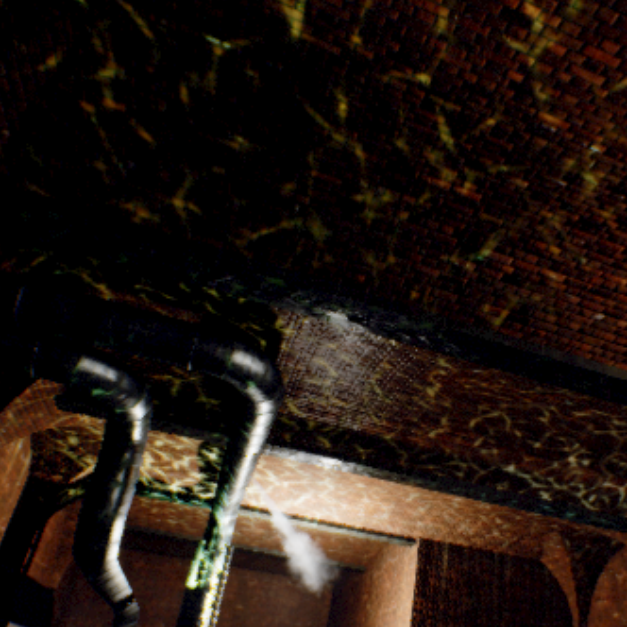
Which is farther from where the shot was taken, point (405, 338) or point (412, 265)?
point (405, 338)

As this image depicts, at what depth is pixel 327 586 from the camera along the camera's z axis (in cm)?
2358

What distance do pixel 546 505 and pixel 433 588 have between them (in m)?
5.05

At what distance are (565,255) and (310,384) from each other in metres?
4.77

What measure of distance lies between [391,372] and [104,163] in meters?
4.55

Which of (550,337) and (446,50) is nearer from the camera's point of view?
(446,50)

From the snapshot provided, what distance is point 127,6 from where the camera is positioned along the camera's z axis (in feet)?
16.4

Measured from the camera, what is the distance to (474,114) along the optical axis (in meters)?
4.98

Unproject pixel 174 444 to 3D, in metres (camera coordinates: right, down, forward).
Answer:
(-2.82, 2.82, 13.09)

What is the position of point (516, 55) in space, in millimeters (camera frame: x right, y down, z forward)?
(1502, -1848, 4480)

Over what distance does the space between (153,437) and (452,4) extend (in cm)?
1060

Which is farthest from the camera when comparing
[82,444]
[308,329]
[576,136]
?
[82,444]

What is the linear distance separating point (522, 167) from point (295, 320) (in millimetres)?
3467

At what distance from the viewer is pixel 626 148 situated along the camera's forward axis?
4864 millimetres

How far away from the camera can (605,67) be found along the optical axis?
4.33m

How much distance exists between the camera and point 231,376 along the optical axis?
26.9ft

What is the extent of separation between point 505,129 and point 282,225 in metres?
2.34

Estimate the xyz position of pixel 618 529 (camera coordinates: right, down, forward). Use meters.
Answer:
(6.56, 4.64, 11.67)

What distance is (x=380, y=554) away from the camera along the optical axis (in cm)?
1834

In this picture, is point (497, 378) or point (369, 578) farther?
point (369, 578)

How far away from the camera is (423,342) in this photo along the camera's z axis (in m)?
7.04

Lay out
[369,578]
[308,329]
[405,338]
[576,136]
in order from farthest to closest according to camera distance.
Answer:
1. [369,578]
2. [308,329]
3. [405,338]
4. [576,136]

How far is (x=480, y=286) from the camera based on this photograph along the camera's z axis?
6387 millimetres
